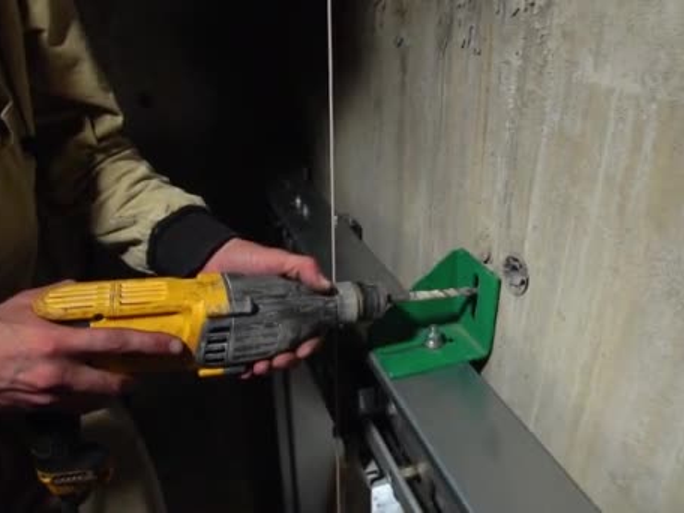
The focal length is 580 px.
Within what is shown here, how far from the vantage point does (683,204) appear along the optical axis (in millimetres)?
334

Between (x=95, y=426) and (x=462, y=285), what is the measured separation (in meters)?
0.58

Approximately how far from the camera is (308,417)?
1.17m

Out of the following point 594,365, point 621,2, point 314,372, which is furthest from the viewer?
point 314,372

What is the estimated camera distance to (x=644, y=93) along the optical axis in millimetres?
349

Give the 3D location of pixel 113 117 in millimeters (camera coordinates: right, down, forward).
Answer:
(-309, -188, 803)

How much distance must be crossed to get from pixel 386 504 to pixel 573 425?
1.24 ft

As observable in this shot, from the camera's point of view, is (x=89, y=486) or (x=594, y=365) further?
(x=89, y=486)

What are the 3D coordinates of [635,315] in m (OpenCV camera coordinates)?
(0.20, 0.04, 0.39)

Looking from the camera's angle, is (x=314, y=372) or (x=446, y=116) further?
(x=314, y=372)

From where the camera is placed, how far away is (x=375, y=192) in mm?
815

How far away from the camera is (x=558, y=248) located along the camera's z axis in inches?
17.9

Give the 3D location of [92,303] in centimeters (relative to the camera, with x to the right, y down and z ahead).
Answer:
(-23, 4, 55)

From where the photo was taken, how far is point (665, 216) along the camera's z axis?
0.35 meters

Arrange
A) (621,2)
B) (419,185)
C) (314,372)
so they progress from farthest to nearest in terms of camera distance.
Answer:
1. (314,372)
2. (419,185)
3. (621,2)

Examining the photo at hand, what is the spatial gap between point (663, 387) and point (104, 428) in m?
0.75

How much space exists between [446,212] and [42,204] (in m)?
0.59

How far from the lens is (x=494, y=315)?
22.5 inches

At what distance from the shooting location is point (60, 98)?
31.0 inches

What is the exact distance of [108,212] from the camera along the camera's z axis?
80 centimetres

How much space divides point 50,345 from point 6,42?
14.6 inches

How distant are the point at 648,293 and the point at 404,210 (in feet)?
1.28

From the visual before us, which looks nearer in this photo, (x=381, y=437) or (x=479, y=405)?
(x=479, y=405)
